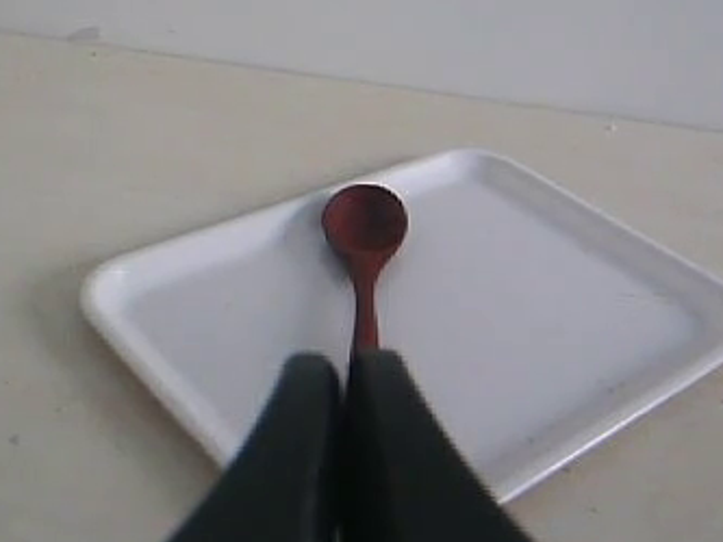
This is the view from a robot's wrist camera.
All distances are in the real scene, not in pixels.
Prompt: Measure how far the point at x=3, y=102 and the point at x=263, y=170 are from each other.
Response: Measured point to point, the point at x=3, y=102 and the point at x=263, y=170 are 162 mm apart.

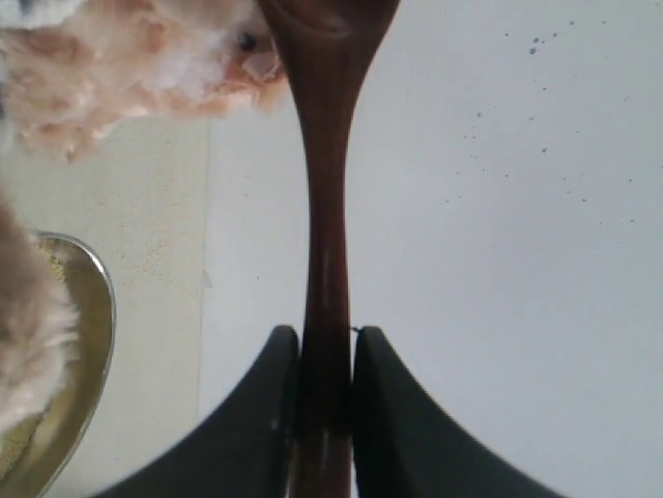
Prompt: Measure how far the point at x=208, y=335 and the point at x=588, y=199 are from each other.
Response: Measured point to point, the point at x=208, y=335 and the point at x=588, y=199 are 446 mm apart.

